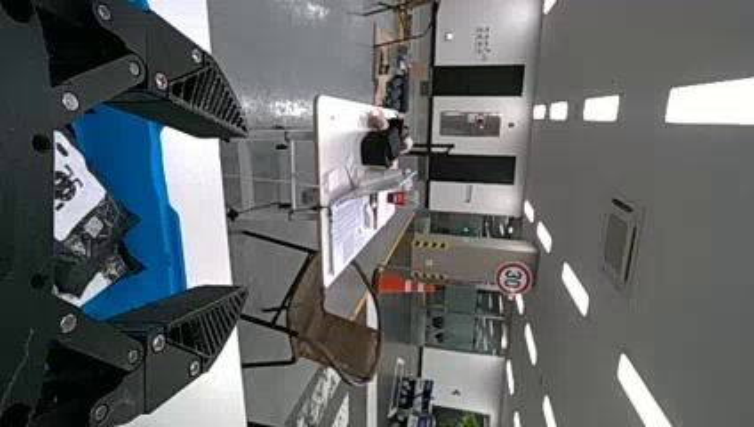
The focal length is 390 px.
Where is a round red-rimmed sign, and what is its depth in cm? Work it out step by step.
Pixel: (514, 276)
Edge pixels: (497, 278), (532, 278)
Apparent size = 532 - 497 = 35 px
Physical size ≈ 45.1 cm
Distance from the camera = focal length · physical size / apparent size = 390 · 45.1 / 35 = 502.5 cm
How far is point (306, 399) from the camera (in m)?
3.06
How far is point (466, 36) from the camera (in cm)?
891.7
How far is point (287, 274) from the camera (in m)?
2.59
